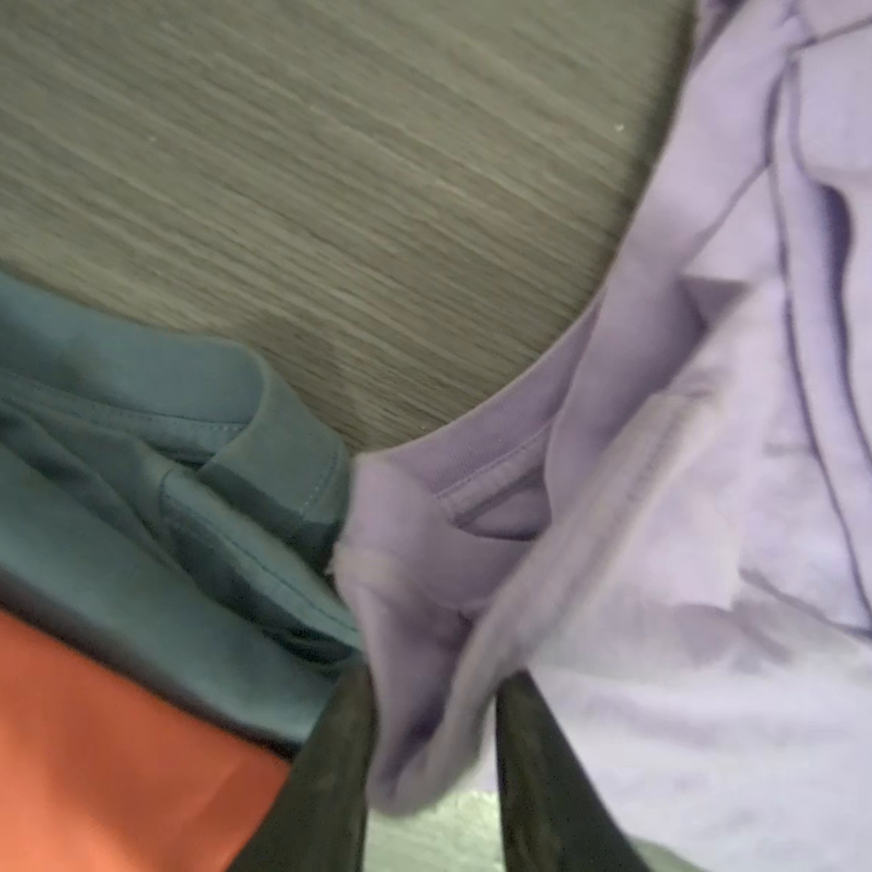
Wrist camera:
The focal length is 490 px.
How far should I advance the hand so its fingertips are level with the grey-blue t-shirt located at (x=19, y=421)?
0.043 m along the approach axis.
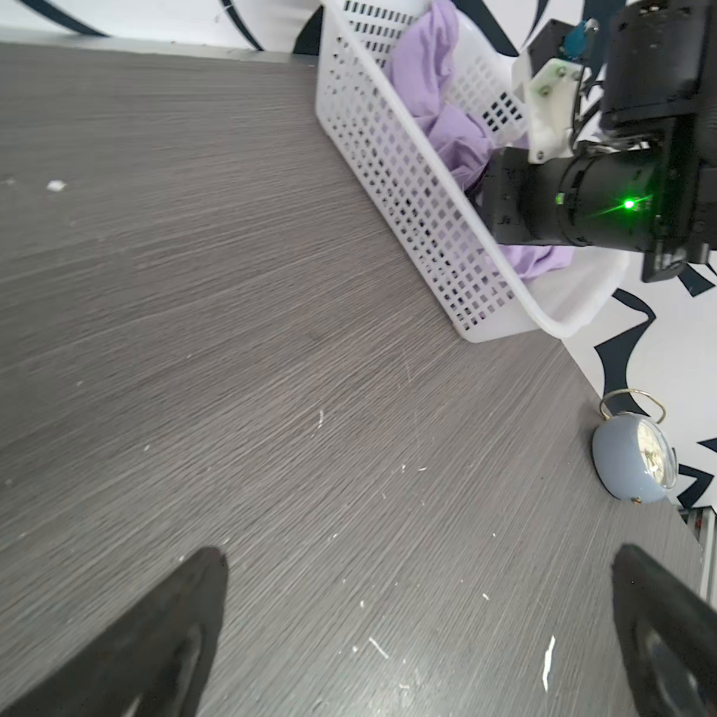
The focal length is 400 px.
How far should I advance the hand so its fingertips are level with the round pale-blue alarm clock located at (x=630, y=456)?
0.256 m along the approach axis.
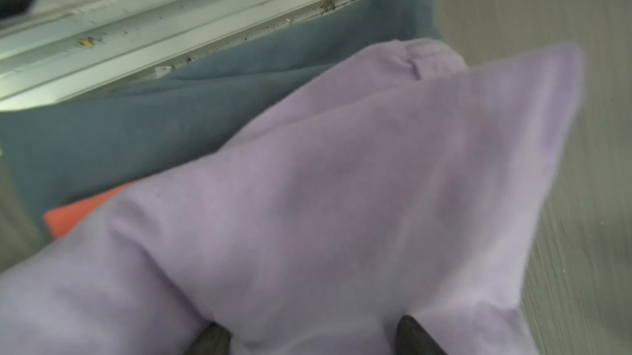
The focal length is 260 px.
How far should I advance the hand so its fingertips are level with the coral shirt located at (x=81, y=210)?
0.017 m along the approach axis.
